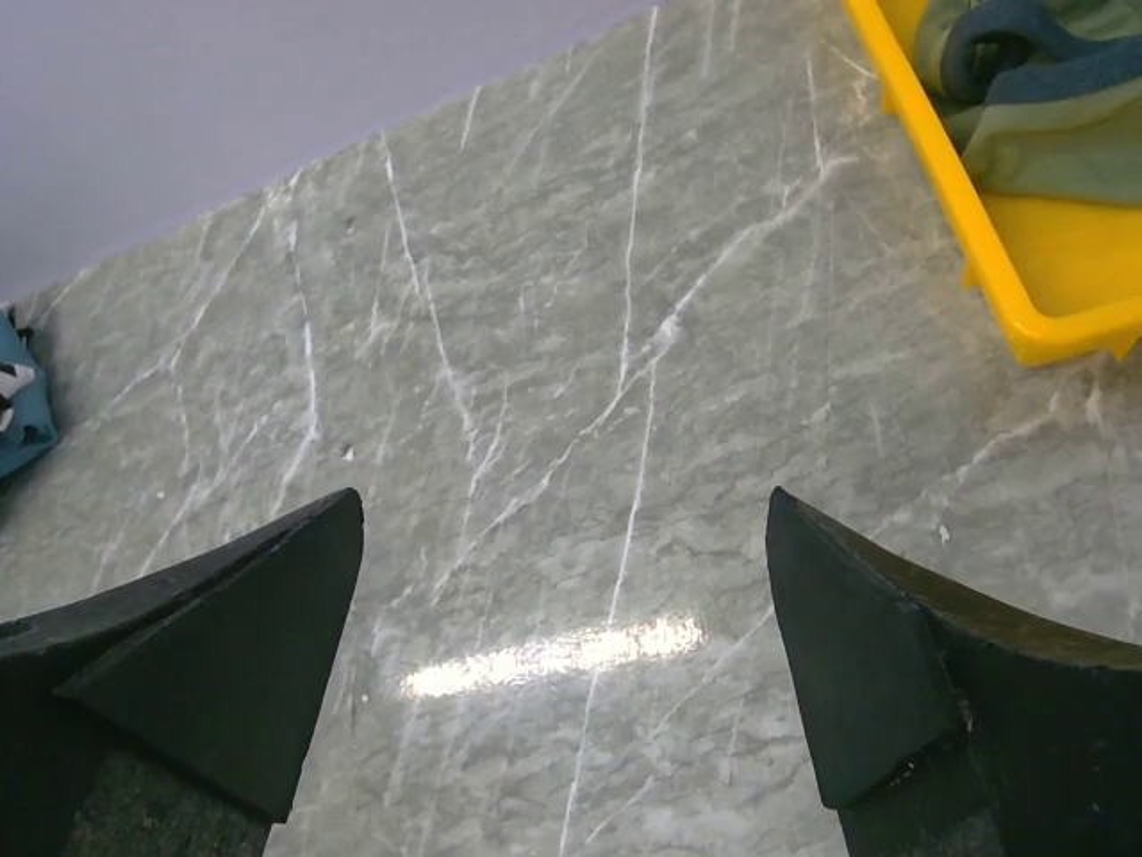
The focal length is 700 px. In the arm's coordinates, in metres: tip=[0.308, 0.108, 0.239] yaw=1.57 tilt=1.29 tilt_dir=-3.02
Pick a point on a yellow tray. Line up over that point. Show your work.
Yellow tray: pixel (1057, 266)
Spot straight below the gripper: (759, 626)
Error right in the image: about 0.163 m
Error up in the image: about 0.168 m
Image right, in the arm's axes = (cos(yaw), sin(yaw)) = (cos(1.57), sin(1.57)) = (0.001, 1.000)
Image up, in the arm's axes = (-sin(yaw), cos(yaw)) = (-1.000, 0.001)
Move = error right * image right + error up * image up = 0.163 * (0.001, 1.000) + 0.168 * (-1.000, 0.001) = (-0.168, 0.163) m
New position = tip + move = (0.308, 0.108) + (-0.168, 0.163) = (0.140, 0.271) m
Length of the move = sqrt((-0.168)^2 + 0.163^2) = 0.234 m
Lined up before moving (within 0.02 m)? 0.234 >= 0.02, so no
